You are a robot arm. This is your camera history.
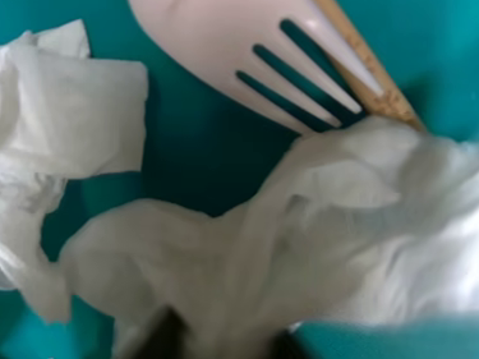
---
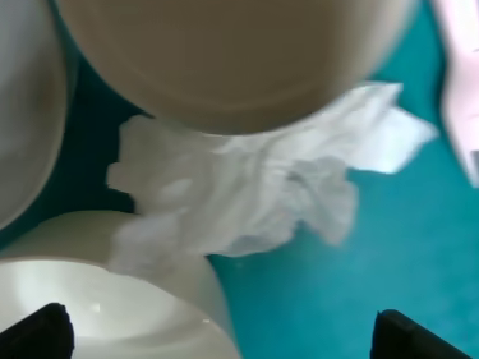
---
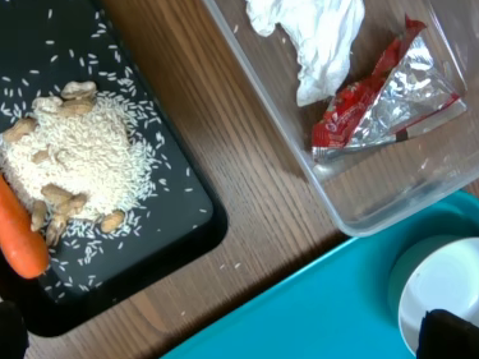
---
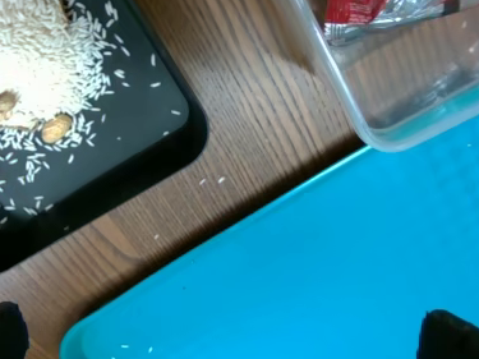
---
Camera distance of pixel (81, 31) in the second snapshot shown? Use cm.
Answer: 6.4 cm
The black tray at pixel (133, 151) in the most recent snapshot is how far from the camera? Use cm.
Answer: 28.0 cm
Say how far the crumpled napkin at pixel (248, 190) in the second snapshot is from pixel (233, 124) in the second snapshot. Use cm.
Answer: 6.6 cm
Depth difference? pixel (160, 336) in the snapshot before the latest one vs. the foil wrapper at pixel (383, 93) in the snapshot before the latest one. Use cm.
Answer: 6.6 cm
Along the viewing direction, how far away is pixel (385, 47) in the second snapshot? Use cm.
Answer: 6.7 cm
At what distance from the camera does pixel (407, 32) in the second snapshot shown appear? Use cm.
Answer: 14.2 cm
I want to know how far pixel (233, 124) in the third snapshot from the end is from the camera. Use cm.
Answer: 7.0 cm
